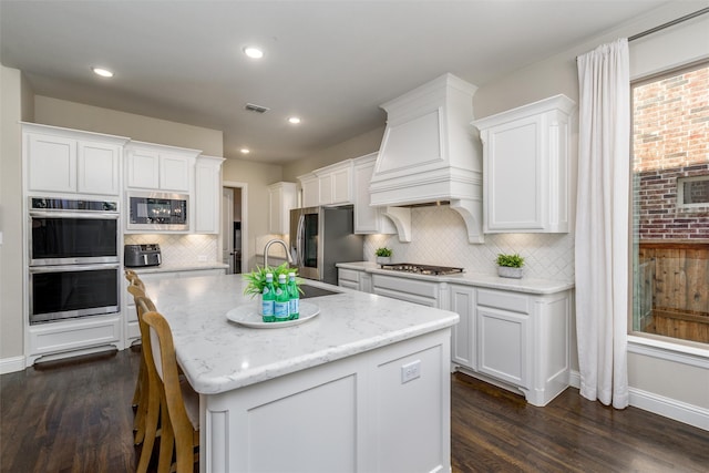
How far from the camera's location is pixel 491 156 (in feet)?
10.3

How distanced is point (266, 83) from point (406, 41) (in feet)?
4.99

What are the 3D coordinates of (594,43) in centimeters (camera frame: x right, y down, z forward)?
(193, -155, 273)

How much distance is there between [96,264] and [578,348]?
4727mm

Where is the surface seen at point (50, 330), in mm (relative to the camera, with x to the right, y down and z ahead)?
(-3085, 955, 3438)

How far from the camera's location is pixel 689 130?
241 cm

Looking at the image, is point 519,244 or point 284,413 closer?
point 284,413

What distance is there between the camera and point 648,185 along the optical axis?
2.58 metres

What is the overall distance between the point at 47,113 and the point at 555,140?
528 cm

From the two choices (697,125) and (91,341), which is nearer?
(697,125)

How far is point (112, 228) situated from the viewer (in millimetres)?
3773

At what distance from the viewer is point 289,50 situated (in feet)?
9.46

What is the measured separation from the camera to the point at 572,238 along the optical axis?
2.88 m

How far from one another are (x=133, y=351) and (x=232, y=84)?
3108 mm

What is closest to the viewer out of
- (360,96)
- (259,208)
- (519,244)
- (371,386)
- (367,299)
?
(371,386)

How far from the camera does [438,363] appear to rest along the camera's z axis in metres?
1.66

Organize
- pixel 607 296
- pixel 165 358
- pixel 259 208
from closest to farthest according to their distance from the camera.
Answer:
pixel 165 358, pixel 607 296, pixel 259 208

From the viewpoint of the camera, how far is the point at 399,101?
3.84m

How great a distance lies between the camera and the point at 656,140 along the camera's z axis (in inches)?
100

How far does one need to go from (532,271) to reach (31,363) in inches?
194

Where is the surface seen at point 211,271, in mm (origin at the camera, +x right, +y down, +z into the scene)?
(-1887, 466, 4457)

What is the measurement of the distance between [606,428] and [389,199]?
270 cm

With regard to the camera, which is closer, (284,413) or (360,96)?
(284,413)
